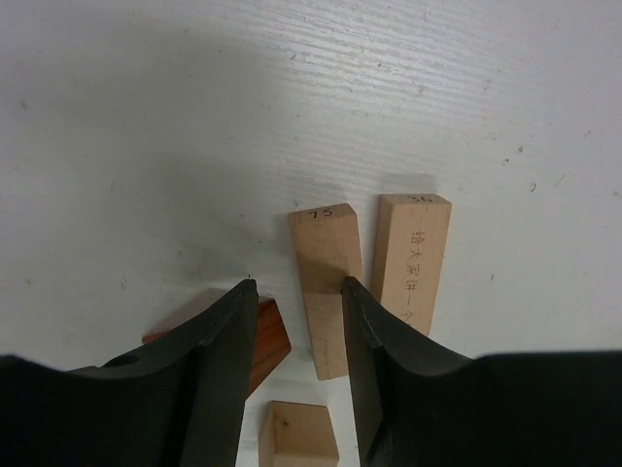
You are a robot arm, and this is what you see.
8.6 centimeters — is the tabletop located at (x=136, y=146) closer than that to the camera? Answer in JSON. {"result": false}
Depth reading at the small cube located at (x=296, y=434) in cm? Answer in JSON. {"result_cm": 17.3}
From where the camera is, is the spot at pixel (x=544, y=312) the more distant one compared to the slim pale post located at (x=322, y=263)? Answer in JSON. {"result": true}
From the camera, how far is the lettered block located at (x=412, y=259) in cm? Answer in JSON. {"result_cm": 15.2}
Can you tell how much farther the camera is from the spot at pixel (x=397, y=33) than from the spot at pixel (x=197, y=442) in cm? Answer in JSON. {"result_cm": 6.0}
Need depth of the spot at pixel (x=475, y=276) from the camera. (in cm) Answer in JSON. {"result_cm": 17.7}
